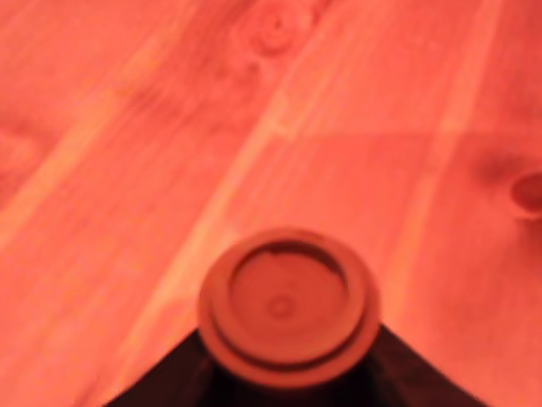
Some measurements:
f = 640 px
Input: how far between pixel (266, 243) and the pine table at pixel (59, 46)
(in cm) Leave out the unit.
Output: 13
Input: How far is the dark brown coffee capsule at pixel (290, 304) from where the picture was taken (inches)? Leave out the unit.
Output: 4
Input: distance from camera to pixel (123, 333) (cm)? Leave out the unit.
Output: 14
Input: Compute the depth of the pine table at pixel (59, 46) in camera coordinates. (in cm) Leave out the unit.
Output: 20
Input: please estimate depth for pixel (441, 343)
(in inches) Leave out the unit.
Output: 5
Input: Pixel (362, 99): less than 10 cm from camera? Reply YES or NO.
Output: NO
